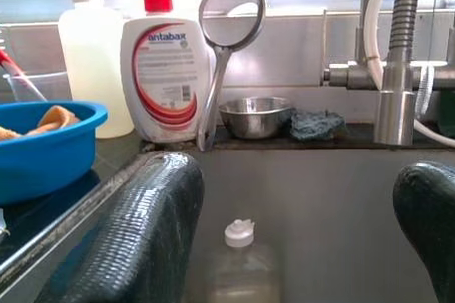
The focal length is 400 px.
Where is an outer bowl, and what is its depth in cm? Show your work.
Location: (251, 118)
Endpoints: (222, 118), (289, 118)
Apparent size = 289 - 222 = 67 px
Real size ≈ 7.3 cm
Distance from the camera = focal length * real size / apparent size = 400 * 7.3 / 67 = 43.6 cm
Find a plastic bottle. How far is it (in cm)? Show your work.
Location: (164, 51)
Endpoints: (121, 47), (205, 47)
Apparent size = 205 - 121 = 84 px
Real size ≈ 8.4 cm
Distance from the camera = focal length * real size / apparent size = 400 * 8.4 / 84 = 40.0 cm
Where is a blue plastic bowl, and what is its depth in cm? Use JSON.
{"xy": [6, 172], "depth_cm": 27.0}
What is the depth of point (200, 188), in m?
0.103
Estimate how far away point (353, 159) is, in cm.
42.3
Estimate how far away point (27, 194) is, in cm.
28.9
